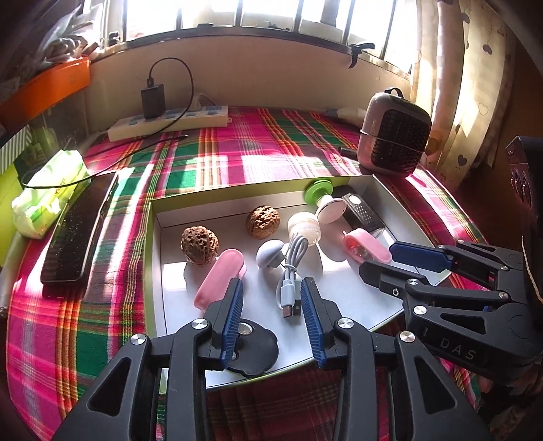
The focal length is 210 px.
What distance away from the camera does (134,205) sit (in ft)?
0.65

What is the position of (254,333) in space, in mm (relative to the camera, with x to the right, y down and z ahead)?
(-10, 59, 109)

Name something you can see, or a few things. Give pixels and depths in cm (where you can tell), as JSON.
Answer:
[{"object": "charger", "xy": [152, 101], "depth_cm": 29.9}, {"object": "black disc", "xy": [253, 346], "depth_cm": 10.2}, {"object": "pink case", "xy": [221, 278], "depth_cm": 13.0}, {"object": "white USB cable", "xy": [292, 271]}, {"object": "small heater", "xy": [394, 139], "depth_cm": 25.3}, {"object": "clear jar", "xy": [304, 228]}]

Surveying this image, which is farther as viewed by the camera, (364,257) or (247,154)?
(247,154)

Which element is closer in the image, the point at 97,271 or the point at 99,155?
the point at 97,271

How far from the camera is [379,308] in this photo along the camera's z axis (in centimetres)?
15.1

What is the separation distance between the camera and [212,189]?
0.561 ft

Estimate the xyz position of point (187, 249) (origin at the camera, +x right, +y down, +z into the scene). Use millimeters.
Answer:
(-61, 14, 142)

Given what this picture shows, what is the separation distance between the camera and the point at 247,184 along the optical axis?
0.590 ft

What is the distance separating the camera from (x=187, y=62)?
335 mm

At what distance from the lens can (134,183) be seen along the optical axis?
221mm

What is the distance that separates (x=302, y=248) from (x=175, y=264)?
10.3 centimetres

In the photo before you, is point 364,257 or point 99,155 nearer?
point 364,257

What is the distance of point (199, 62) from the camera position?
343 mm

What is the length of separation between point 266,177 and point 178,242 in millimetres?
134

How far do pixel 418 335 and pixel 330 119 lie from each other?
1.736 feet

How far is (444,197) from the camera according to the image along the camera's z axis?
0.31 m

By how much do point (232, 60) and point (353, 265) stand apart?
49.1cm
